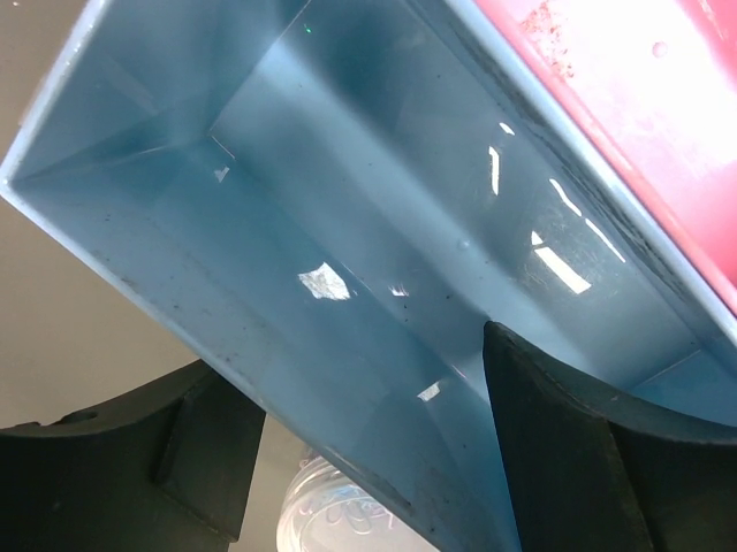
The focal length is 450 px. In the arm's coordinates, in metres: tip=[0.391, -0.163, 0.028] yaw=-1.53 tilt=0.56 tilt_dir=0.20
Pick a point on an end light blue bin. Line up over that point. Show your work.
End light blue bin: pixel (320, 184)
Where the gripper would land: (377, 334)
Error right in the image ≈ -0.017 m
Error up in the image ≈ 0.049 m
Image right, in the arm's axes = (cos(yaw), sin(yaw)) = (cos(-1.53), sin(-1.53)) = (0.041, -0.999)
Image up, in the arm's axes = (-sin(yaw), cos(yaw)) = (0.999, 0.041)
Move = error right * image right + error up * image up = -0.017 * (0.041, -0.999) + 0.049 * (0.999, 0.041) = (0.048, 0.019) m
Goal = tip + move = (0.391, -0.163) + (0.048, 0.019) = (0.439, -0.144) m
Distance to move = sqrt(0.048^2 + 0.019^2) = 0.052 m
Already lined up (within 0.02 m)? 0.052 >= 0.02, so no
